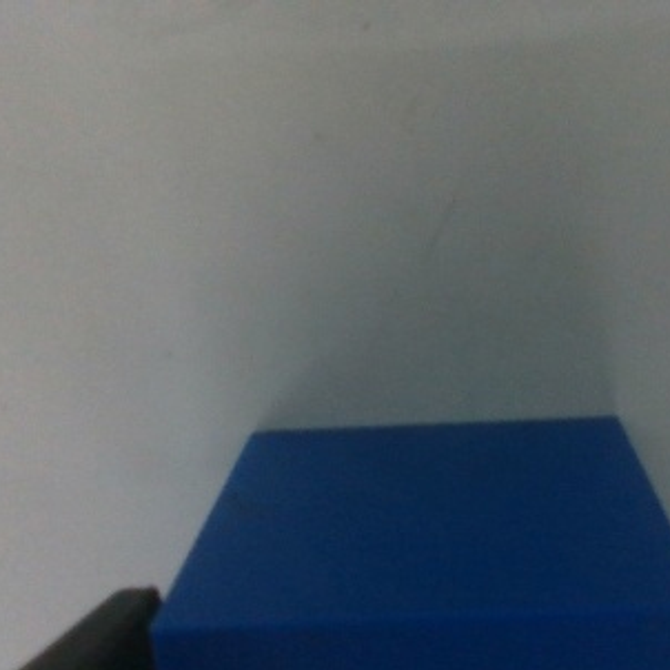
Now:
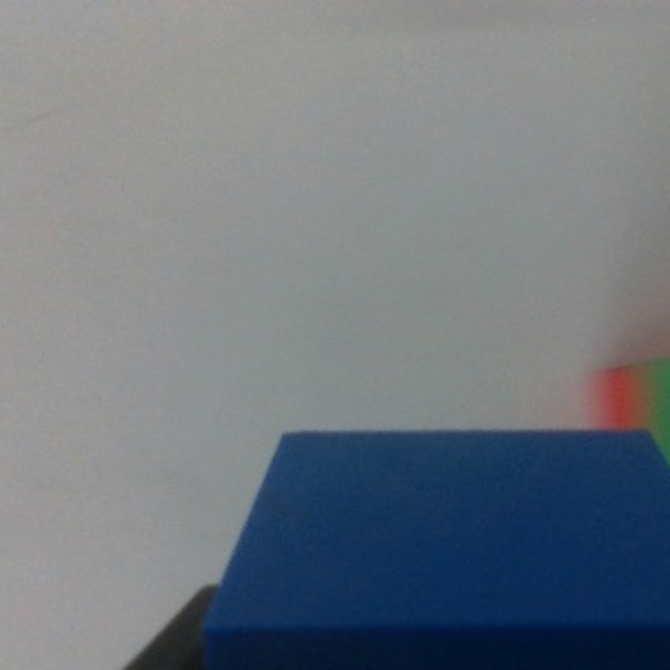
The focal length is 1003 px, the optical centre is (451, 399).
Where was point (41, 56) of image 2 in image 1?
out of view
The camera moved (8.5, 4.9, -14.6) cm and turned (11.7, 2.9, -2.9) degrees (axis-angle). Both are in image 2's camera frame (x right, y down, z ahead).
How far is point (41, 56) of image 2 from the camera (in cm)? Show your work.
Same point in image 1: out of view, so can't triangulate
Estimated depth ≈ 27.8 cm
